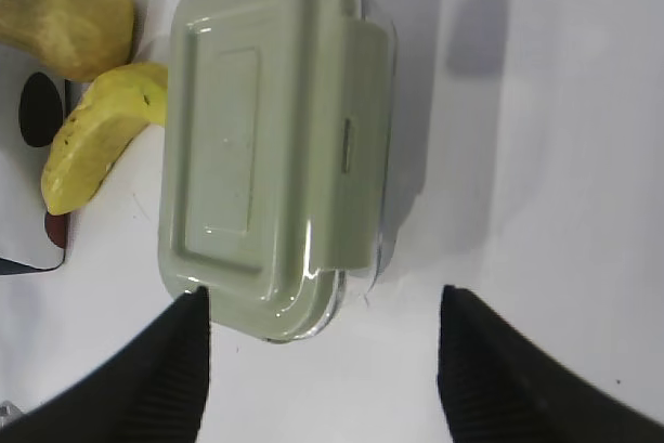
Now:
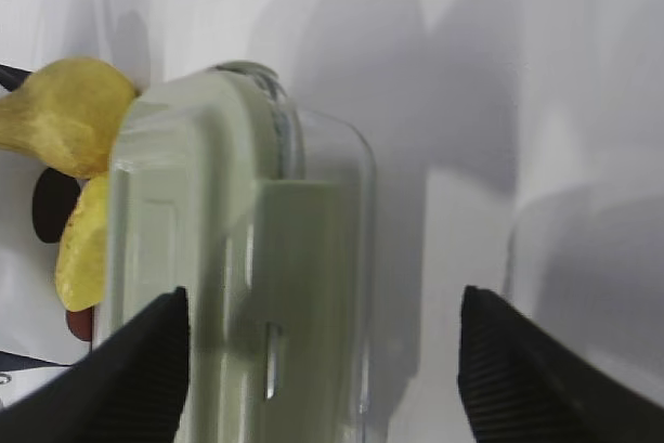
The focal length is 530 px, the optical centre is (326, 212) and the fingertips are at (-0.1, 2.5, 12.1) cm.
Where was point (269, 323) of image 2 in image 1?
[348, 119]
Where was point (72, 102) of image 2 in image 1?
[81, 1]
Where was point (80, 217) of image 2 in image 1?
[86, 110]
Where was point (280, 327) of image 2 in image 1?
[354, 127]
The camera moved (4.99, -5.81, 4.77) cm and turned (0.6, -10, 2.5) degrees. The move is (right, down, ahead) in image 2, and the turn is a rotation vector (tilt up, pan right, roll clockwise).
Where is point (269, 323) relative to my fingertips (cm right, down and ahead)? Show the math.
Match in image 1: (348, 119)
Lens distortion: small
Without the rotation = (348, 119) rotated by (-0.6, 10, -2.5) degrees = (438, 120)
Disparity in y = 120 - 323 = -203 px
Pixels from centre = 120 - 212 = -92 px
Depth = (focal length * move down - pixels from centre * move ahead) / disparity = (530 * (-5.81) - (-92) * 4.77) / (-203) = (-3079.3 - (-438.84)) / (-203) = -2640.46 / (-203) = 13.0 cm
Right of the camera = (x - centre x) * depth / focal length = (269 - 326) * 13.0 / 530 = -1.4 cm
Down from the camera = (y - centre y) * depth / focal length = (323 - 212) * 13.0 / 530 = 2.7 cm
From the fingertips = (right, down, depth) - fingertips = (-1.4, 2.7, 13.0) - (-0.1, 2.5, 12.1) = (-1.3, 0.2, 0.9) cm
Between the fingers? maybe
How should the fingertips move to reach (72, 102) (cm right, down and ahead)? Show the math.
Match in image 1: (81, 1)
Lens distortion: small
Without the rotation = (81, 1) rotated by (-0.6, 10, -2.5) degrees = (179, 29)
Disparity in x = 179 - 72 = 107 px
Pixels from centre = 179 - 326 = -147 px
Depth = (focal length * move right - pixels from centre * move ahead) / disparity = (530 * 4.99 - (-147) * 4.77) / 107 = (2644.7 - (-701.19)) / 107 = 3345.89 / 107 = 31.3 cm
Right of the camera ~ -14.8 cm
Down from the camera ~ -6.4 cm
From the fingertips = (right, down, depth) - fingertips = (-14.8, -6.4, 31.3) - (-0.1, 2.5, 12.1) = (-14.7, -8.9, 19.2) cm
Between the fingers? no
